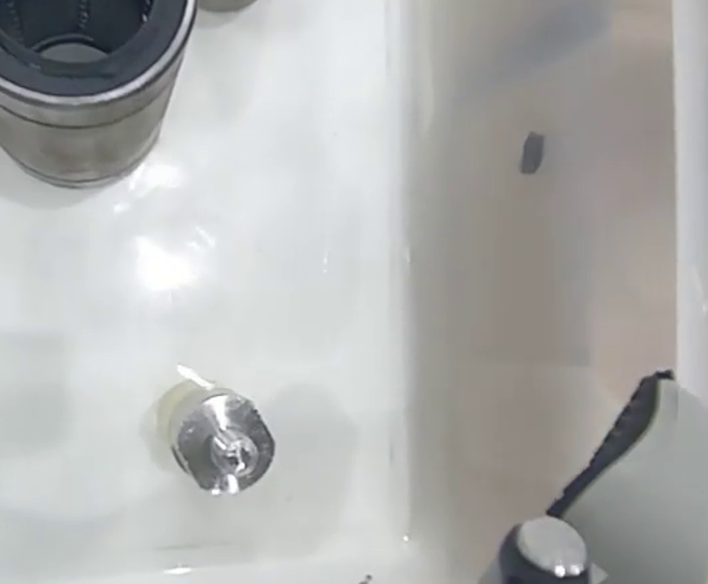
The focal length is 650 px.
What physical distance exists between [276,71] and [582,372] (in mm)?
127

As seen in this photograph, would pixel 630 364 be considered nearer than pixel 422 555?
Yes

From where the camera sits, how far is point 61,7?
163mm

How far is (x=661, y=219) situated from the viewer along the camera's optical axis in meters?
0.141

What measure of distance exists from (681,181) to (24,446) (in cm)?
17.8

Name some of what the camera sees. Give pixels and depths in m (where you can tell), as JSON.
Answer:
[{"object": "black ringed bearing", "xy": [59, 51]}, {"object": "small silver fitting", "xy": [215, 441], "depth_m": 0.152}]

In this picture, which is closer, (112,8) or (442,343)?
(112,8)

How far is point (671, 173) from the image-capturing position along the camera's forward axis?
0.139 m

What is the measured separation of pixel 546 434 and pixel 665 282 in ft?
0.165

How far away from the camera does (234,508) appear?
0.197 meters

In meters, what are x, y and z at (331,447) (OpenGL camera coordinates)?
(-0.009, -0.052, -0.210)

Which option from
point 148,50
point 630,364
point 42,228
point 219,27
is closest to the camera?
point 148,50

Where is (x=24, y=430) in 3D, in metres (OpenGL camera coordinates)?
(-0.098, -0.041, -0.174)

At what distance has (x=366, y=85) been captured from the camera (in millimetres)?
219

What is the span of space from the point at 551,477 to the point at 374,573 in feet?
0.262

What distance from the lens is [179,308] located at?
19.3cm

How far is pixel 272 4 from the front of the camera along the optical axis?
0.680ft

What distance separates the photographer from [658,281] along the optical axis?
141 millimetres
